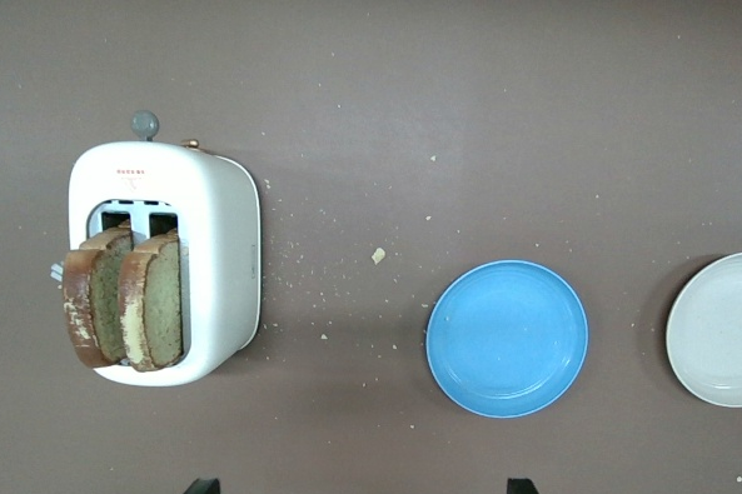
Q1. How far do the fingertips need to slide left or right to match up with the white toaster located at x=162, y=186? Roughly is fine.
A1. Maybe 0.19 meters to the left.

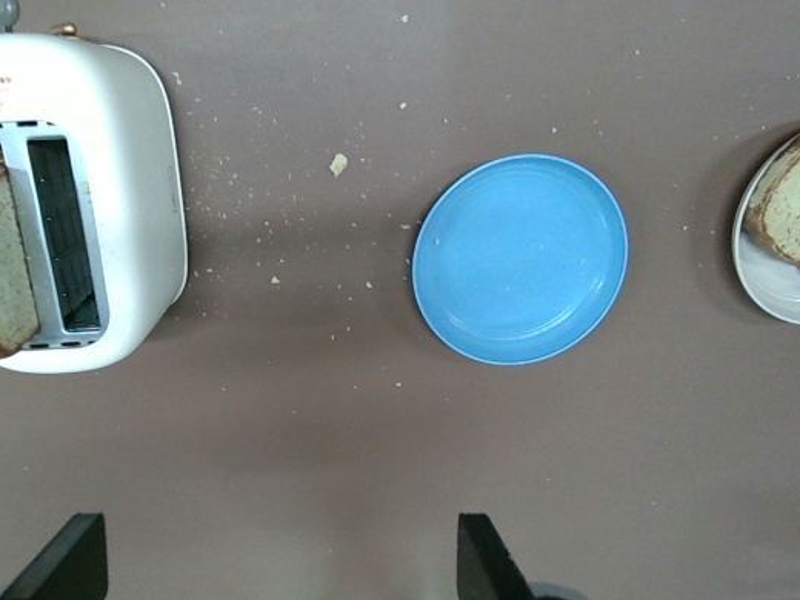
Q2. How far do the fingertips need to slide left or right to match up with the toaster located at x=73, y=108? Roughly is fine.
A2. Maybe 0.14 meters to the left.

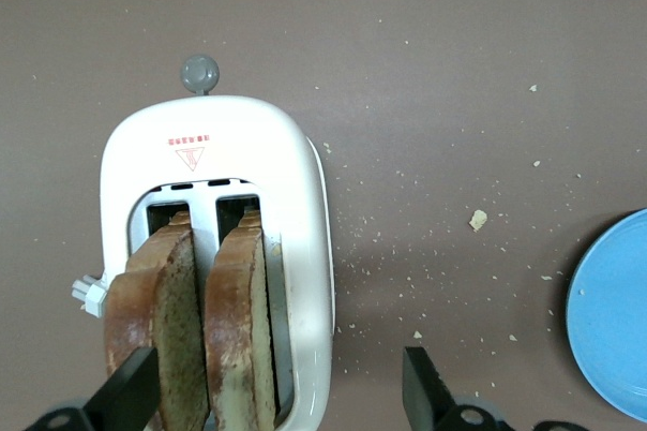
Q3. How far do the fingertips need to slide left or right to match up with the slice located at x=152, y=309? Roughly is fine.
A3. Maybe 0.06 meters to the left.

